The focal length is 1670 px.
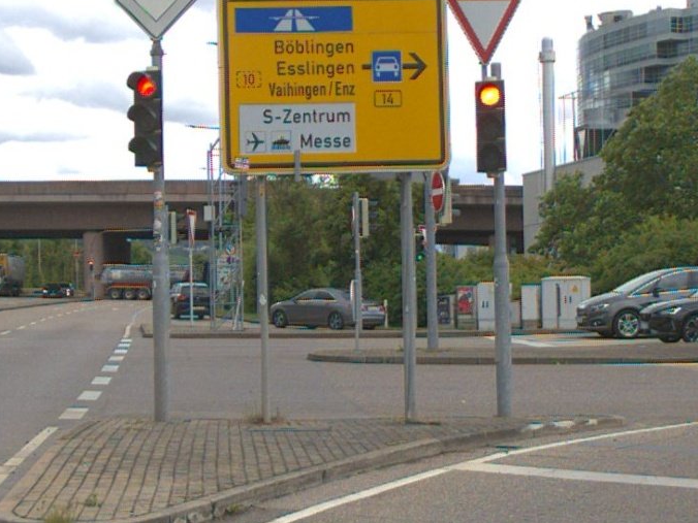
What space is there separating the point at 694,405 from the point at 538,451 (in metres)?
6.05

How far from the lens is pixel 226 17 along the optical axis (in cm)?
1633

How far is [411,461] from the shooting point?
13.3m

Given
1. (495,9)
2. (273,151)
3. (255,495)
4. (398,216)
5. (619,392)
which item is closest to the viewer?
(255,495)

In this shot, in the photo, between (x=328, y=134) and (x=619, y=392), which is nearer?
(x=328, y=134)

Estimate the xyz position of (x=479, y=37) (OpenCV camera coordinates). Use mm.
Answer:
(1347, -2201, 17278)

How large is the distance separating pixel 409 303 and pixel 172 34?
148 feet

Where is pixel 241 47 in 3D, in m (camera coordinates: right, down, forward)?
(-1.06, -1.99, 16.27)

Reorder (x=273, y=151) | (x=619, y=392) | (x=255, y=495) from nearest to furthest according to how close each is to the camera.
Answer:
1. (x=255, y=495)
2. (x=273, y=151)
3. (x=619, y=392)

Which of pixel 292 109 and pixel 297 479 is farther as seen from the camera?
pixel 292 109

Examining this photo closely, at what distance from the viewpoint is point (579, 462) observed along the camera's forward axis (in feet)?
44.1

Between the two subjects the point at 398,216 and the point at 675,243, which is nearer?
the point at 675,243

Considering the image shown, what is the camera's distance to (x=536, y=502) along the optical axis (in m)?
11.2

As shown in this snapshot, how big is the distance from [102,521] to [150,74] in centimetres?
721

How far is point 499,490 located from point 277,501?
1690 mm

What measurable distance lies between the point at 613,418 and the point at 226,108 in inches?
196

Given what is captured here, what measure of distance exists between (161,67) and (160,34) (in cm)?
32

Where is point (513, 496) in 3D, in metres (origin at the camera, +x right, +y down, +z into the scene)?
(1.14, 1.55, 11.57)

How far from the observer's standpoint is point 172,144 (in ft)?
52.6

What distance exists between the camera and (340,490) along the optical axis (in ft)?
38.9

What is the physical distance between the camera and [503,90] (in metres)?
17.1

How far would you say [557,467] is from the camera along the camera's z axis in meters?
13.1

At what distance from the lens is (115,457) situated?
12.6m
